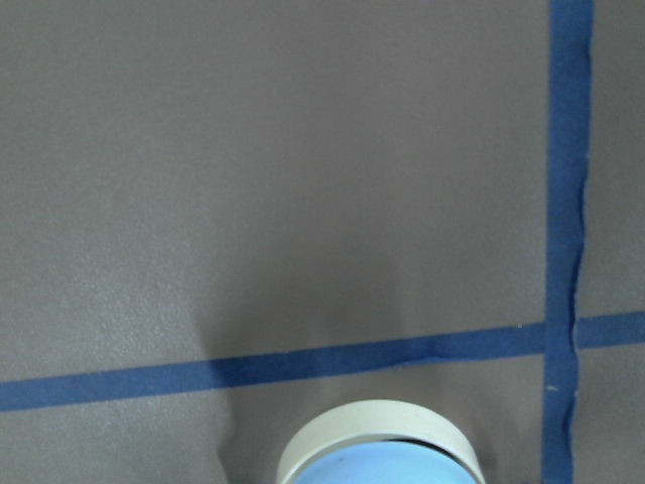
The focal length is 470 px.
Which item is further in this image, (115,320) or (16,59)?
(115,320)

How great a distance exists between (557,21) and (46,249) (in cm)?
14.3

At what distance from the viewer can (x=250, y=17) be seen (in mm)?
110

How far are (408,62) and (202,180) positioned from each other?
60mm

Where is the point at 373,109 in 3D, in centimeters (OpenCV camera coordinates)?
(1.2, -3.3, 11.6)

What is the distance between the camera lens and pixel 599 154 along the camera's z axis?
0.119 m

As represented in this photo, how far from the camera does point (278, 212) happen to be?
0.125m

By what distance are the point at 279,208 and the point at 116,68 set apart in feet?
0.171

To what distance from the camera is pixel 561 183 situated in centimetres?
12.1

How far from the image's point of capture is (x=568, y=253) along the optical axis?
0.419 ft

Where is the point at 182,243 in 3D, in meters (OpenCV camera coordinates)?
(-0.038, 0.000, 0.128)

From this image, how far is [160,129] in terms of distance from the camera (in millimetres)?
118

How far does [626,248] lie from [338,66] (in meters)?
0.091

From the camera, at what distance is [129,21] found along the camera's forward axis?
110mm

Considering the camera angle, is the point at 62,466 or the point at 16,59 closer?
the point at 16,59

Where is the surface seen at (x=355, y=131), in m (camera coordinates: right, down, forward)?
(0.008, -0.028, 0.118)

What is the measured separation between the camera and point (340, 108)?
0.116m

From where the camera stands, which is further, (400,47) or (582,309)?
(582,309)

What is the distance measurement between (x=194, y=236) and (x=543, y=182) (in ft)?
0.306

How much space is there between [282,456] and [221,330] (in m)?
0.045

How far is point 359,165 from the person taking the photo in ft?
0.396
